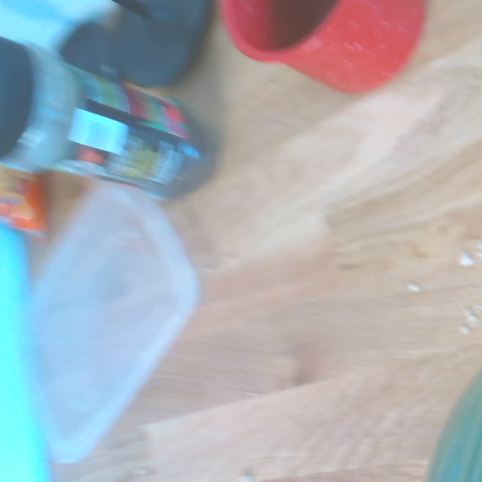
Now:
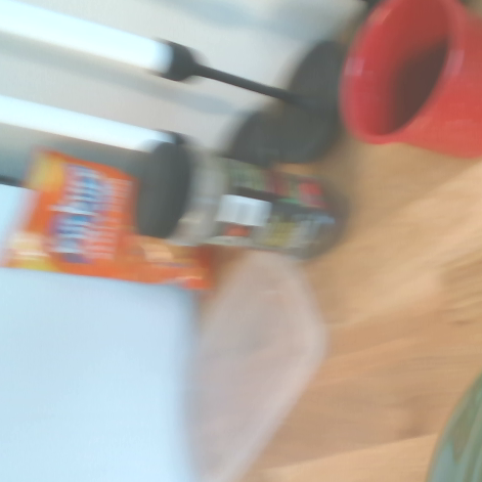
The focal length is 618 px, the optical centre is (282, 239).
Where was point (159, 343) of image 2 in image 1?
out of view
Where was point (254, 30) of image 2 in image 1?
out of view
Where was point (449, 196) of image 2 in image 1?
[333, 133]
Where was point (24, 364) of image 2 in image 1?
out of view
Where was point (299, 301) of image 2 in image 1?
[161, 244]
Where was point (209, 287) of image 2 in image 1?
[41, 229]
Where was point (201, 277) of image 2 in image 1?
[30, 217]
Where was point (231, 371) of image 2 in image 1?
[78, 323]
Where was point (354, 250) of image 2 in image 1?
[225, 188]
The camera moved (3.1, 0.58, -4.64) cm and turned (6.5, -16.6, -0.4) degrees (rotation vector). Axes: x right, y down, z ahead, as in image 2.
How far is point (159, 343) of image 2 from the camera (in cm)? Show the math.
Match in image 1: out of view, so can't triangulate
Depth by eye ~ 65.8 cm
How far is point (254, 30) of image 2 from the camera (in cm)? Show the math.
Match in image 1: out of view, so can't triangulate
Depth by eye ~ 58.0 cm
